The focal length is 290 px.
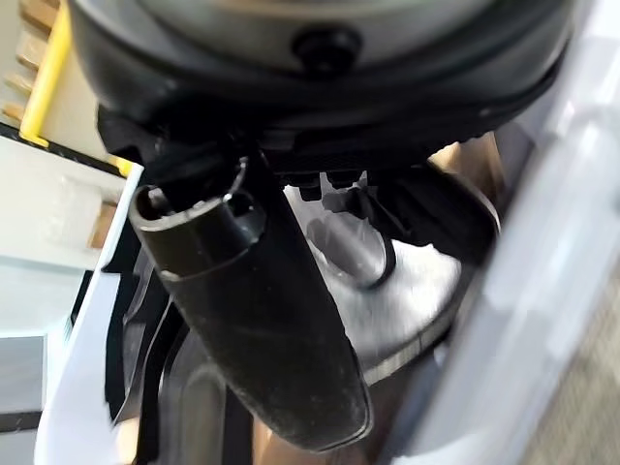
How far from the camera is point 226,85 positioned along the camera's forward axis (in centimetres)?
4.5

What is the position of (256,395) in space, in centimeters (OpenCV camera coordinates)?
(-1.2, 3.4, 6.4)

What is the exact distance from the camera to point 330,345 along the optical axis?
6.4 cm

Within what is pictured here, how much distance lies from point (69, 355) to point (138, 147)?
43.2 centimetres

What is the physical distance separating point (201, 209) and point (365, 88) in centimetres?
3.3

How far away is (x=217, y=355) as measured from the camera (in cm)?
6.0

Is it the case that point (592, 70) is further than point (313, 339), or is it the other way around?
point (592, 70)

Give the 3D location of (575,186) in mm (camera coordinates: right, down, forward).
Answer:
(101, -21, 109)

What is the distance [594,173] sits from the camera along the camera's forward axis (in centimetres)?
10.6

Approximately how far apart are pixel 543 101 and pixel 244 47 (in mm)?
159

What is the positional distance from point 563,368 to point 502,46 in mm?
114

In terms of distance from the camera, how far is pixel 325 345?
0.204 ft

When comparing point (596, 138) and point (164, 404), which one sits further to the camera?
point (164, 404)

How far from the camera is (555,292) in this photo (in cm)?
10.5

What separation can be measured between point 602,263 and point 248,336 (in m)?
0.124

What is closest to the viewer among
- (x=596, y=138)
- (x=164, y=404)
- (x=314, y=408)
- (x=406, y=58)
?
(x=406, y=58)

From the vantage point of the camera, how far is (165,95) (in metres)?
0.048

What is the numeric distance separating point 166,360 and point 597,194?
304mm

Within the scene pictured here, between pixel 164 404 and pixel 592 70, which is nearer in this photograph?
pixel 592 70

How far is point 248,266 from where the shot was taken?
0.051 metres

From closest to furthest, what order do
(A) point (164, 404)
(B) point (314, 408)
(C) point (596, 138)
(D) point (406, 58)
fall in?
(D) point (406, 58), (B) point (314, 408), (C) point (596, 138), (A) point (164, 404)

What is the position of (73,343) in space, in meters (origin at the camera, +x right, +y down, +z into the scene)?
(-0.290, 0.125, 0.356)

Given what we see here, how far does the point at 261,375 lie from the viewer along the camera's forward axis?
0.203ft
